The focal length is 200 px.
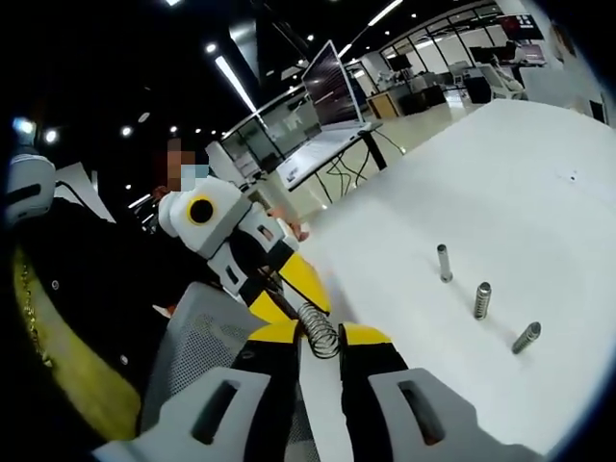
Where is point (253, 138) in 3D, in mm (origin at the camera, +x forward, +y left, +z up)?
(5150, 1768, 2758)

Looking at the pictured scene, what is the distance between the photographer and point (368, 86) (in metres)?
4.635

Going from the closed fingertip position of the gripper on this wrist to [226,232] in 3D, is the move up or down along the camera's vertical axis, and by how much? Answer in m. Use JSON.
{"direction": "up", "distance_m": 0.064}

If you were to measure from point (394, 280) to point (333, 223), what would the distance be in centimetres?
24.6

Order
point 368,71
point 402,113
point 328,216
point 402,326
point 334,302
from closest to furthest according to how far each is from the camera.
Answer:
point 402,326
point 334,302
point 328,216
point 402,113
point 368,71

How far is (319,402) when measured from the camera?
0.607 feet

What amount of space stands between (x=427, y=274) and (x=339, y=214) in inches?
11.90

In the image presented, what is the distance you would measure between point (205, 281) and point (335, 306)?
0.214 meters

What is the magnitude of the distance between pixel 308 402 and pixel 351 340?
193mm

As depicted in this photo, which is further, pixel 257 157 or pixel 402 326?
pixel 257 157

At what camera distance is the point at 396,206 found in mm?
396

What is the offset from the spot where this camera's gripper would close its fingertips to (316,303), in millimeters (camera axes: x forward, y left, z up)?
(5, 4, 16)

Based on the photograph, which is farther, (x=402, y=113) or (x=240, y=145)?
(x=240, y=145)

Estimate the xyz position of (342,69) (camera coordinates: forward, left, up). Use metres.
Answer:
(0.354, -0.061, 0.381)

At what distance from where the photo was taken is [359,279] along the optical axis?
0.311 meters

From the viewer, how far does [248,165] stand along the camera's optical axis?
5475 millimetres

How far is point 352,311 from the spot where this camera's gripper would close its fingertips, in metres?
0.162

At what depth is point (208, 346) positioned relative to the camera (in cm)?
21.1

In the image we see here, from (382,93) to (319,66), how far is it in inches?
195.93

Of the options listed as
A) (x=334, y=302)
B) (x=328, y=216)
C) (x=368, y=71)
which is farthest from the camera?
(x=368, y=71)

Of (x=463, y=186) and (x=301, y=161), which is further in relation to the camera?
(x=301, y=161)

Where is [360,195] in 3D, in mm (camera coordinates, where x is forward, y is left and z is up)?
(518, -117, 102)

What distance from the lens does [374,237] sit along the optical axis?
1.202 ft

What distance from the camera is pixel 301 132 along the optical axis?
16.979 feet

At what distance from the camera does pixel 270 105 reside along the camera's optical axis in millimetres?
4752

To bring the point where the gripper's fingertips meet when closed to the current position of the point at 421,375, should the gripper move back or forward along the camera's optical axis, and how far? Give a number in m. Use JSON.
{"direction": "back", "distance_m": 0.074}

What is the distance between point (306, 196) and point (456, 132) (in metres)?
2.787
